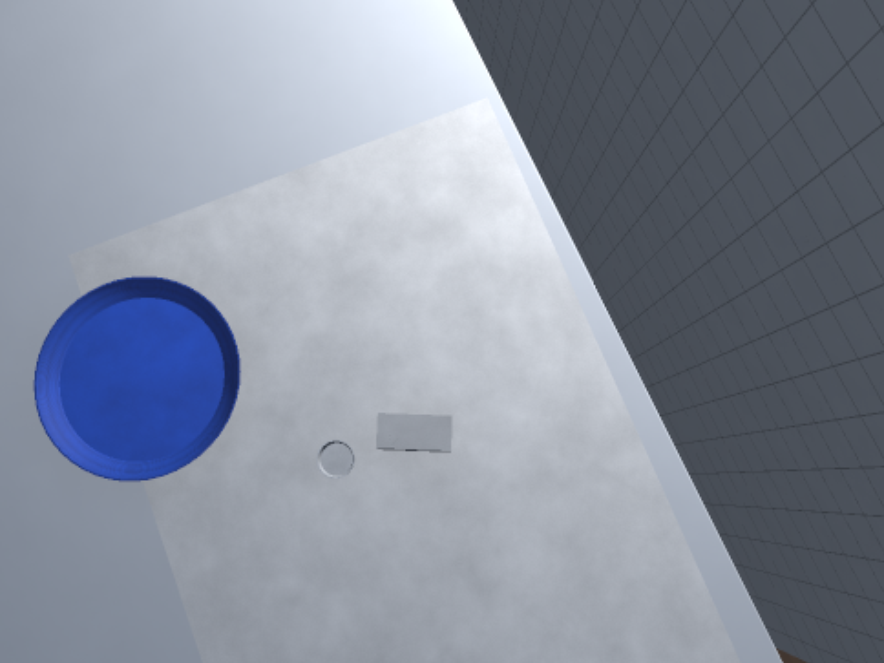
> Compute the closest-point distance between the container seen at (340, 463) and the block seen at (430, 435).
21 mm.
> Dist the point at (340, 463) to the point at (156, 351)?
201 mm.
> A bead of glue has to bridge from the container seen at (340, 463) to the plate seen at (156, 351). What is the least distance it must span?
85 mm.
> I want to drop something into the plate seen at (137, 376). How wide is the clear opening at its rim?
183 mm.
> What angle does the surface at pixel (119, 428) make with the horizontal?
0°.
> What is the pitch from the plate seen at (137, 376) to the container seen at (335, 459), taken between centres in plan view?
196 mm.
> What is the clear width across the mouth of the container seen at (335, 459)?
32 mm.
